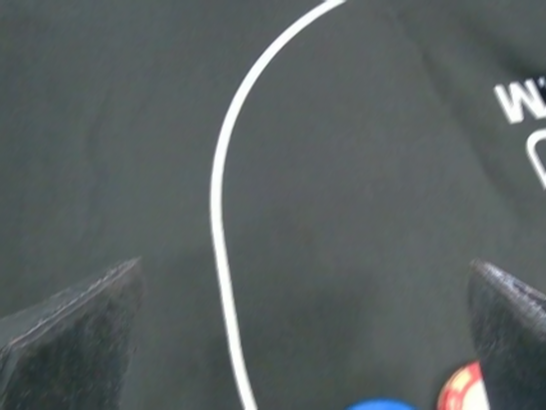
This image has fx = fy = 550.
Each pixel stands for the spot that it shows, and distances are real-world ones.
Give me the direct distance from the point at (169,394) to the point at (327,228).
About 9.1cm
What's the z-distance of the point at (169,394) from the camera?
About 21.0cm
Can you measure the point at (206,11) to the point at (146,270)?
About 15.5cm
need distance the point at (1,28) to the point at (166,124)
About 11.7cm
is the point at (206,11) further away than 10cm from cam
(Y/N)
Y
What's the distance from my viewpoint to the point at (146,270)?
About 23.5cm
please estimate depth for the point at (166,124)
About 27.2cm
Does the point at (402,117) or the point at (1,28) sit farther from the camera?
The point at (1,28)
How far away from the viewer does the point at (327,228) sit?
About 24.0cm
